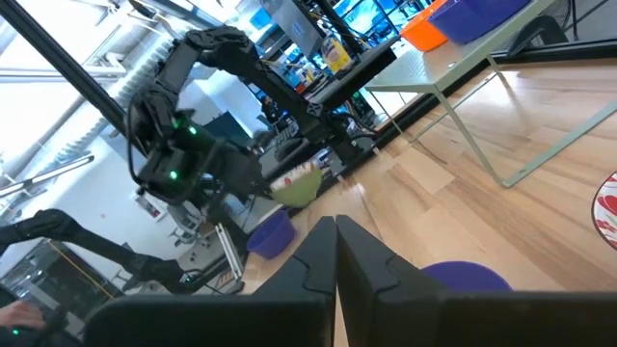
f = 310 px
Suppose a robot must pull the blue bowl seen at (466, 18), not push it, so it lines up with the image centre. Which side of the blue bowl seen at (466, 18) should the gripper hold, right or left?
Answer: left
A person stands in front of the camera, facing it. Which of their hands, left or right, is farther from the orange mini bowl seen at (422, 35)?
Answer: right
If a marble started at the blue bowl seen at (466, 18) and rolled straight toward the left edge of the photo, would it cross the photo's centre line?
Answer: yes
